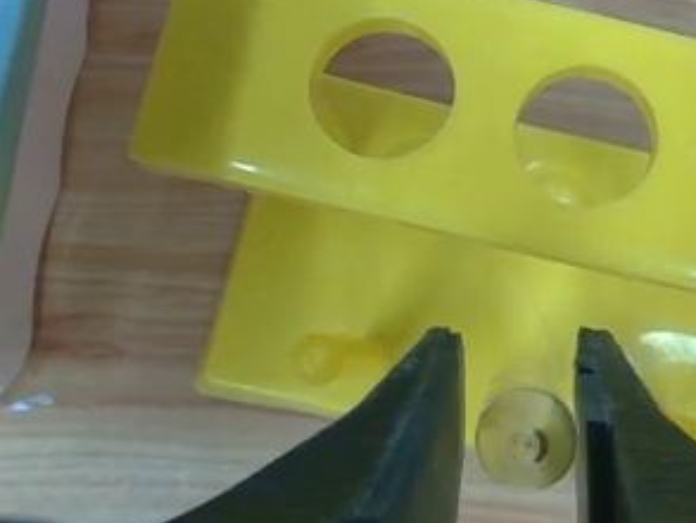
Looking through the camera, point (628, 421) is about 10.2 centimeters away.
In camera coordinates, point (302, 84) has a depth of 15.8 centimeters.
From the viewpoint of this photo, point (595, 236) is 14.9 centimeters away.
